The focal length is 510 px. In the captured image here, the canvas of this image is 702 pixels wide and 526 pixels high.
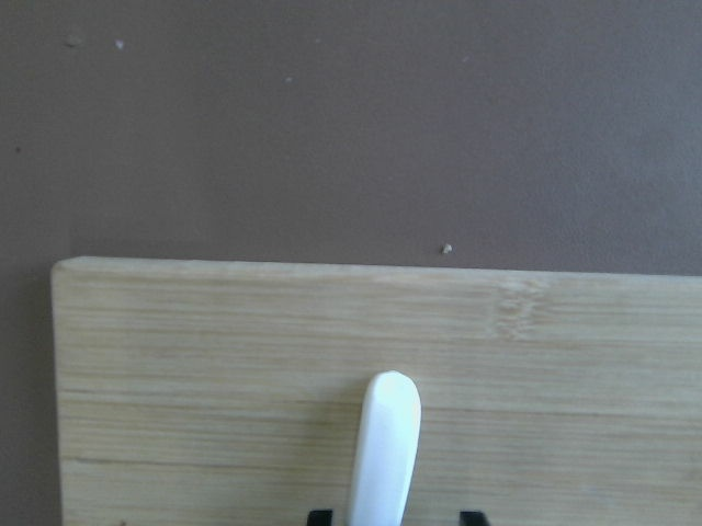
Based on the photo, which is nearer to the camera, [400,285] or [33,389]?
[400,285]

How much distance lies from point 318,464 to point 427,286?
6.6 cm

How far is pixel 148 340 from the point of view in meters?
0.16

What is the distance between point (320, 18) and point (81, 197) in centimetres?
9.9

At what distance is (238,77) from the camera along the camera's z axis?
164 mm

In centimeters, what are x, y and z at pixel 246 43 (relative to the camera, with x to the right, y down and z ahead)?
(-3.4, -7.0, 16.3)

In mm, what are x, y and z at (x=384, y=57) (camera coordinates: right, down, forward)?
(10, -65, 162)

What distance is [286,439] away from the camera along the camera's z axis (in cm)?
16.1

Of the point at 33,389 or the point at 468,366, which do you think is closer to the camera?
the point at 468,366

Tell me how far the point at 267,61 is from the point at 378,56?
0.04 metres

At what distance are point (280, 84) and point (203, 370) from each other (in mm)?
94

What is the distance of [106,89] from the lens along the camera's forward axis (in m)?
0.17

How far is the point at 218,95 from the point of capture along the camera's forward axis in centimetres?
16.5

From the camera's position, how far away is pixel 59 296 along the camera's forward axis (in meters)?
0.16

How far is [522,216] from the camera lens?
16.6 centimetres

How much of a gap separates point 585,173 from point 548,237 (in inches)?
0.91

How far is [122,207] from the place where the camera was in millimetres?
171

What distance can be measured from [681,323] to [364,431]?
100 mm

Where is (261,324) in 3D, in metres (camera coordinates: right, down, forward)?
(-0.028, 0.020, 0.156)

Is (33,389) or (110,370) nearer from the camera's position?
(110,370)

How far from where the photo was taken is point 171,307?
156 millimetres
